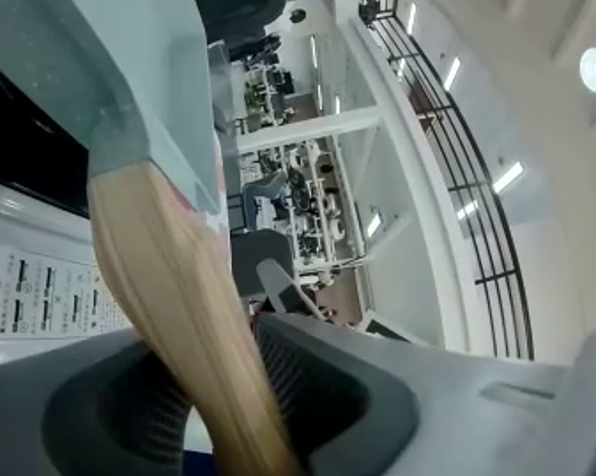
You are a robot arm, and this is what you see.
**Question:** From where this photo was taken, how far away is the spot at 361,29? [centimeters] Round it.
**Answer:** It's about 415 centimeters away.

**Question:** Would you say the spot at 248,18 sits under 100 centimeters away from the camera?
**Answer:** yep

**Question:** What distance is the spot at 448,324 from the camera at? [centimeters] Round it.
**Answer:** The depth is 321 centimeters.

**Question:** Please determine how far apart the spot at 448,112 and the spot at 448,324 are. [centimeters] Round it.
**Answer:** Roughly 327 centimeters.

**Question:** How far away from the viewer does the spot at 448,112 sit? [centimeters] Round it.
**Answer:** That's 409 centimeters.

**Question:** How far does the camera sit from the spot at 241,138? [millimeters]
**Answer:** The camera is 3962 millimeters from the spot at 241,138.

